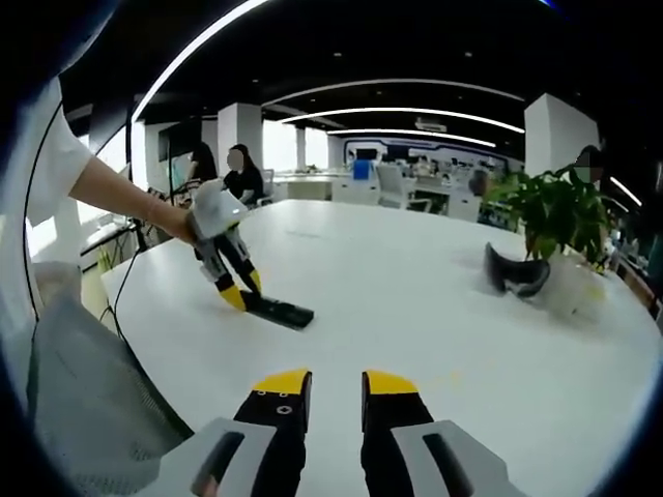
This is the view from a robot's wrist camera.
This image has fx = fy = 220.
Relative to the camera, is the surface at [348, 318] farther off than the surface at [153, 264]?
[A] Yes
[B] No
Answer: B
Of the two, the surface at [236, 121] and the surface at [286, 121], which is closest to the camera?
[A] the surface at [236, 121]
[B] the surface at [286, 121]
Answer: A
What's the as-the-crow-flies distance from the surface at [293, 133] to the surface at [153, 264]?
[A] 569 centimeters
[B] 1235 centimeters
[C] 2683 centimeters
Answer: A
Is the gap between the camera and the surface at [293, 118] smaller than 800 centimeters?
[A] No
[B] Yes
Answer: B
